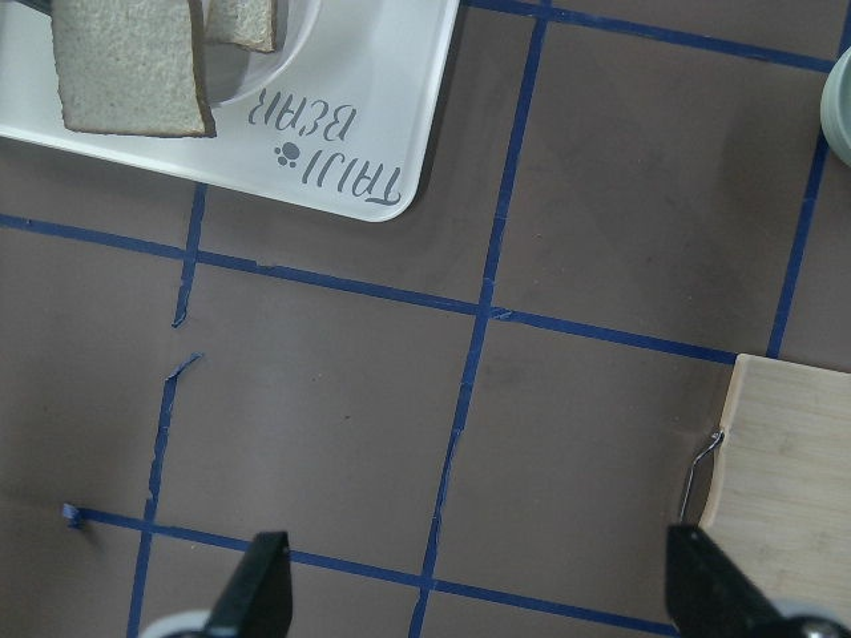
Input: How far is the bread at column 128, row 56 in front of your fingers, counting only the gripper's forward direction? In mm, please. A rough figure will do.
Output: approximately 256 mm
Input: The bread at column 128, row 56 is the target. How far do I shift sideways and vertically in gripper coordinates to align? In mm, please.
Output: left 206 mm, up 205 mm
